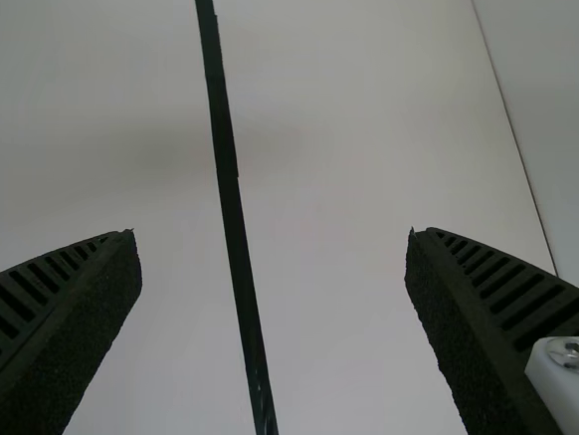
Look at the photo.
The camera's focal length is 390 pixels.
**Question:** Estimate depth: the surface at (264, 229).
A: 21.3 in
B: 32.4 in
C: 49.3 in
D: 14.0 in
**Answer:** D

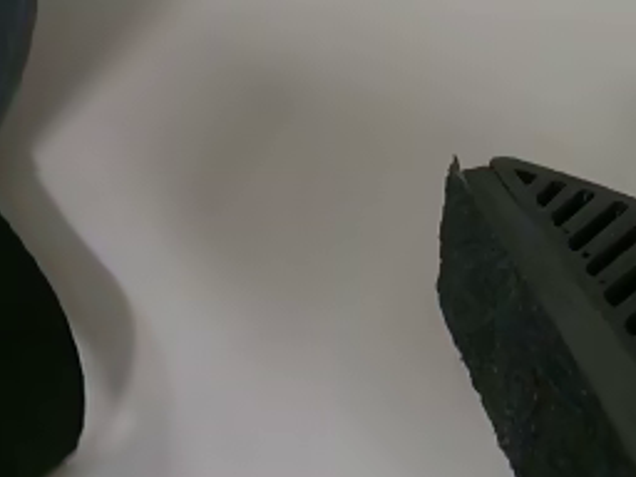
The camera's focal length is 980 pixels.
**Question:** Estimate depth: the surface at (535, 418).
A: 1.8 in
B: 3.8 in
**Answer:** B

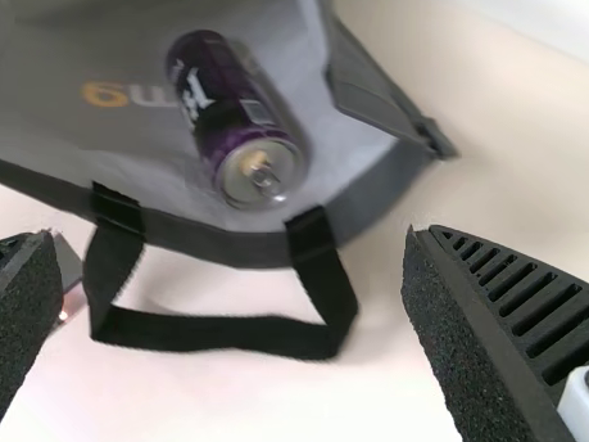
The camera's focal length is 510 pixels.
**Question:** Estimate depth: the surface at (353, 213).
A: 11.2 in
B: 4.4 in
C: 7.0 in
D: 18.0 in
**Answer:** A

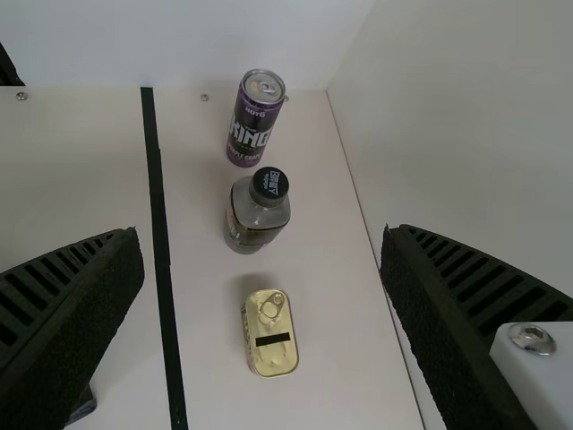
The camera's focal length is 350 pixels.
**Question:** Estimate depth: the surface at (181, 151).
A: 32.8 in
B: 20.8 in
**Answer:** B

